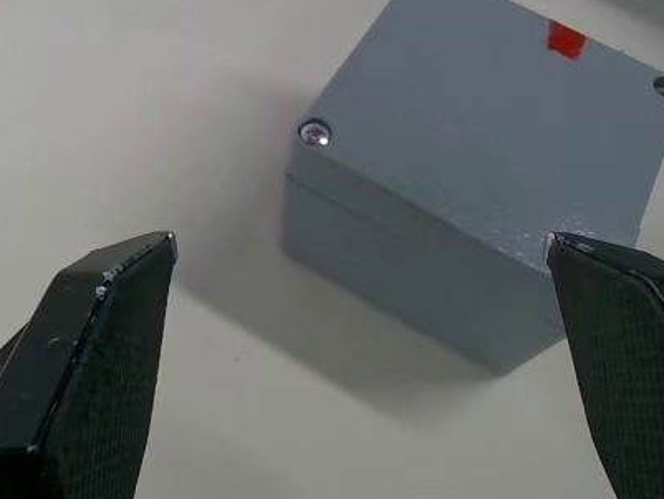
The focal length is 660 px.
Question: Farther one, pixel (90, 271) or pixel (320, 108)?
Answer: Pixel (320, 108)

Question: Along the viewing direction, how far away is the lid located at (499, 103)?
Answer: 15.7 cm

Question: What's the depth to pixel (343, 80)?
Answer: 15.3 cm

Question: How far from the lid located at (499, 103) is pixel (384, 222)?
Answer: 4.0 cm

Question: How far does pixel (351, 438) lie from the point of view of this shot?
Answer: 17.2 cm

